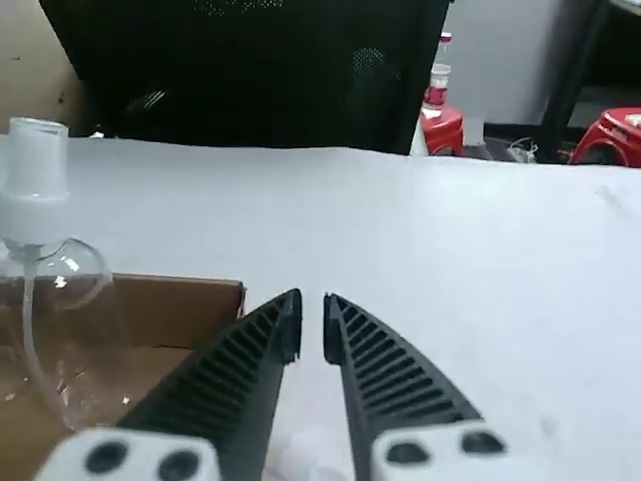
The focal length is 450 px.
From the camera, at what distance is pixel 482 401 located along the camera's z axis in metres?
0.265

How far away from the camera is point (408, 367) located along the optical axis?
0.099m

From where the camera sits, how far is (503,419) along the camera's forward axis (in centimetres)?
25.7

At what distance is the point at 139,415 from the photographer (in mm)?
85

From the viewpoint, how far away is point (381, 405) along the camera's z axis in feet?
0.289

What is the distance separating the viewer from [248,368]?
10.2 centimetres

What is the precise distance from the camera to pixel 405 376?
9.6 cm

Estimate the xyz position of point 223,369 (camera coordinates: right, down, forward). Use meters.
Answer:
(-0.023, 0.028, 0.099)

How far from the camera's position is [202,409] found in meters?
0.088

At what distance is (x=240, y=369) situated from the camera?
10.0cm
